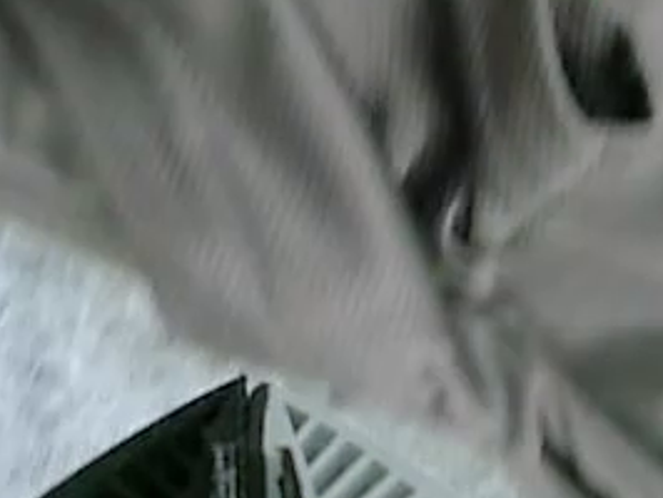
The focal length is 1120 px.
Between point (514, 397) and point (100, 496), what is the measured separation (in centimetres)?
9.4

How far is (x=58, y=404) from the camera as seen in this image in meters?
0.195

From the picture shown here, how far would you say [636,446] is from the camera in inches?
7.50

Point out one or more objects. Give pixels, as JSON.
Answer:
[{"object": "dark shirt", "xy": [509, 100]}]

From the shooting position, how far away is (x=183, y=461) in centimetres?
11.5

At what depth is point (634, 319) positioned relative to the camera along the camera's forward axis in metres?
0.187

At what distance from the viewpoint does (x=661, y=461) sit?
0.627 ft

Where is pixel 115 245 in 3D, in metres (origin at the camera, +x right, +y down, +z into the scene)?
(-0.035, -0.001, 0.182)

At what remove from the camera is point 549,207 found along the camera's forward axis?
0.580 feet

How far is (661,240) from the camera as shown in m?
0.180

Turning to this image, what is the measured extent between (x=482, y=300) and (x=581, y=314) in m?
0.017

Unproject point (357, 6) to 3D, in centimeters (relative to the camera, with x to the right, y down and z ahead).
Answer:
(0.4, -3.5, 16.3)

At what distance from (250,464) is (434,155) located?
0.232 feet

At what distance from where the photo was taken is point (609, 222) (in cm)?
17.8

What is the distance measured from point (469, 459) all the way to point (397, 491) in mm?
87
